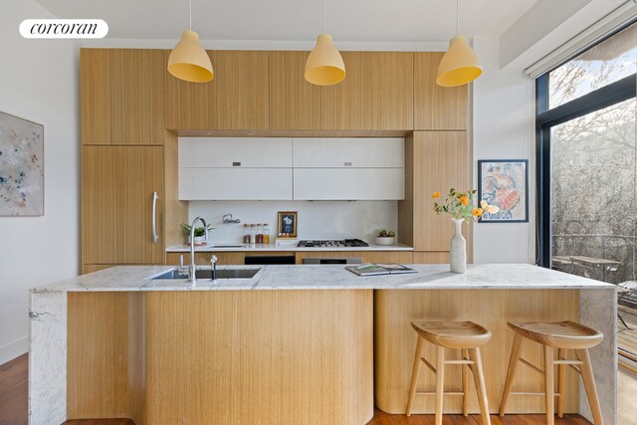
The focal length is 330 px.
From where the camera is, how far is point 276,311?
1.74m

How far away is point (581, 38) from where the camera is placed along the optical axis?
2719mm

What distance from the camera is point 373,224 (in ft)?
12.9

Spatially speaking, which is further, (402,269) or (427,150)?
(427,150)

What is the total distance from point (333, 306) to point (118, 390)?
1375mm

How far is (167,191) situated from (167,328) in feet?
6.26

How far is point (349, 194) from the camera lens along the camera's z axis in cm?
356

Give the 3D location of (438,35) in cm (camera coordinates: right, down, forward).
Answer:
(128, -189, 347)

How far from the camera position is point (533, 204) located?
346 cm

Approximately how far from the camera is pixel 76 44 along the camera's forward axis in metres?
3.33

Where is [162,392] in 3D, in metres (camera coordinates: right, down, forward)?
(-0.82, 0.95, 1.72)

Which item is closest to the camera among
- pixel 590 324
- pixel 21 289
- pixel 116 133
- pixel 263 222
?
pixel 590 324

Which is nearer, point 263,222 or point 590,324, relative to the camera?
point 590,324

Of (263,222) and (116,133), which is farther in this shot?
(263,222)

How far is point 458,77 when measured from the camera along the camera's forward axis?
2047mm

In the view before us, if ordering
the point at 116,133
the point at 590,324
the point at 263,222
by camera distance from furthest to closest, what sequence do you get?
the point at 263,222 → the point at 116,133 → the point at 590,324

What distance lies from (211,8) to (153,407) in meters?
3.17

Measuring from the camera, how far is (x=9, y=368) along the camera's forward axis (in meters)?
2.56

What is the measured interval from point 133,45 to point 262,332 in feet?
11.4

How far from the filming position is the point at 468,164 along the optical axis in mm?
3529

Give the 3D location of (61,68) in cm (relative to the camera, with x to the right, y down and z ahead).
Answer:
(-248, -139, 315)

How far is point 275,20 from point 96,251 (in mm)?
2891

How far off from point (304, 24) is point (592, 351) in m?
3.50
